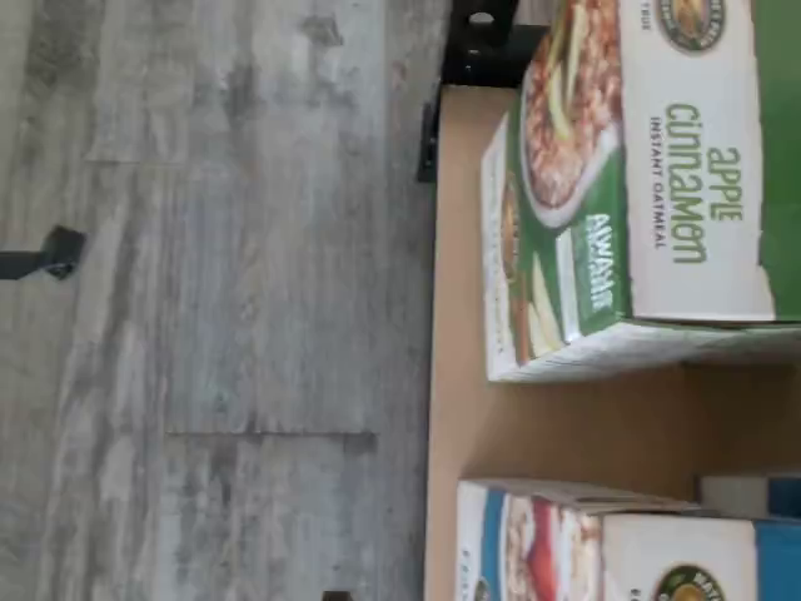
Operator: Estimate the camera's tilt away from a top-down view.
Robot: 11°
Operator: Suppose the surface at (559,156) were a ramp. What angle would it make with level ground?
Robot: 86°
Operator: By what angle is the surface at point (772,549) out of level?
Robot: 10°
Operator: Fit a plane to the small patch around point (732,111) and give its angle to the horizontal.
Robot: 4°
